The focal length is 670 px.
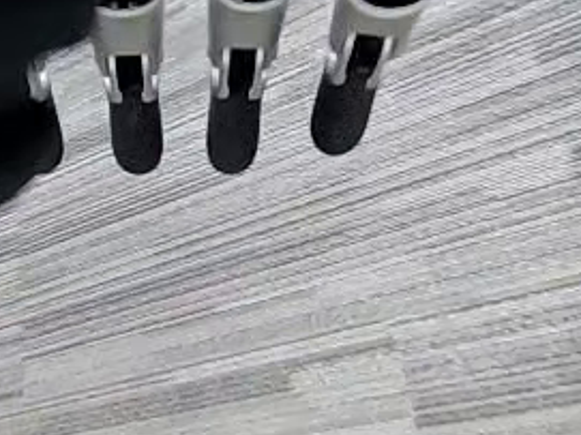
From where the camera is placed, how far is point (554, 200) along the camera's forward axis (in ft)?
2.150

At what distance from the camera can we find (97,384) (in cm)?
72.6

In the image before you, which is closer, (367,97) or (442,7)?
(367,97)

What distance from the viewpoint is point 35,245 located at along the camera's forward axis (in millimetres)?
820

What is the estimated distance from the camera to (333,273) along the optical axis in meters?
0.685

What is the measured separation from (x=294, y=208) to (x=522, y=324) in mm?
227

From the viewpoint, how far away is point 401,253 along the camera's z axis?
67.3 cm

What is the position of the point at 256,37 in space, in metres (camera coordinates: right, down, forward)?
(-0.008, -0.038, 0.150)

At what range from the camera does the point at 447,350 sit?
0.636 metres

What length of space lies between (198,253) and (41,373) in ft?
0.800

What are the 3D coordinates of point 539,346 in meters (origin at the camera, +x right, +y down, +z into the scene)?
(0.196, 0.108, 0.620)

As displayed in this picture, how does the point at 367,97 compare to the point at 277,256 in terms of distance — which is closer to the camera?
the point at 367,97

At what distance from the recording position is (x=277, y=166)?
74.0 centimetres

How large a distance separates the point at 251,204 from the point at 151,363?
202 mm

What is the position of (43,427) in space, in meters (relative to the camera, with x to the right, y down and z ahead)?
(-0.280, 0.244, 0.732)

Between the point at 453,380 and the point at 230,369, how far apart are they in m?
0.202

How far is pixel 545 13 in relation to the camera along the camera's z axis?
713 mm

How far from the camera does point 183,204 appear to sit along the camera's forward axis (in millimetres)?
763

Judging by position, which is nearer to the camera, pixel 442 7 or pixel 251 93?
pixel 251 93

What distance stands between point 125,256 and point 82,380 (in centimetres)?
15.4
